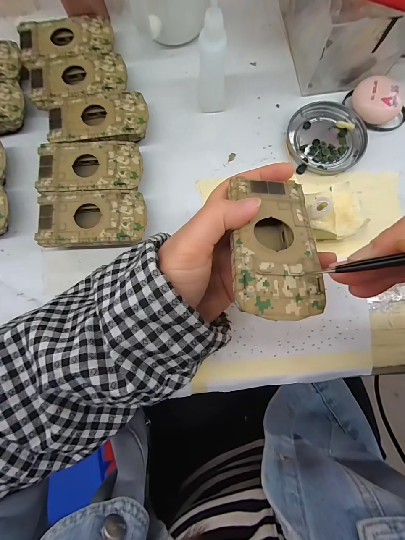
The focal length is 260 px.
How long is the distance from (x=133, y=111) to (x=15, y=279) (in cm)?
20.2

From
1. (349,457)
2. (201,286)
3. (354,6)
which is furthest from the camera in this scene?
(349,457)

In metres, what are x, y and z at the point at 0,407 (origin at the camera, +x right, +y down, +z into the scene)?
(-0.123, 0.083, 0.158)

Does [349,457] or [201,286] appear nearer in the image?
[201,286]

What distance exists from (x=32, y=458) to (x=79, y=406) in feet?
0.153

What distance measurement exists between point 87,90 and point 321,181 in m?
0.254

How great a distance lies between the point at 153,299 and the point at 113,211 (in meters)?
0.130

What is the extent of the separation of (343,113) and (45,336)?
1.130ft

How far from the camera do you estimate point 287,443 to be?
0.923 feet

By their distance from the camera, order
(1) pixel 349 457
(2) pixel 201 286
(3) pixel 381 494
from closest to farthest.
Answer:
(2) pixel 201 286
(3) pixel 381 494
(1) pixel 349 457

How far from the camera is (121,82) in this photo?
269 mm

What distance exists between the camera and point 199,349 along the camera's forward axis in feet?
0.514

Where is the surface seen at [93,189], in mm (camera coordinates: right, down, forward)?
(-102, -75, 243)

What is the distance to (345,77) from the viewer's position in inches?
10.86

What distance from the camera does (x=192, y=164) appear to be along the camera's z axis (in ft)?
0.897

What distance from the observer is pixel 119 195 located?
242mm

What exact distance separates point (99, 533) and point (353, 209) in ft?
0.996

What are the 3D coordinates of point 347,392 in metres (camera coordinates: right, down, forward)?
(0.215, 0.182, 0.387)

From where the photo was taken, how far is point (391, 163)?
266 millimetres

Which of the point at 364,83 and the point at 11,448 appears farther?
the point at 364,83

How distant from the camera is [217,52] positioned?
0.759 ft

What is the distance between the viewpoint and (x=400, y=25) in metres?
0.245
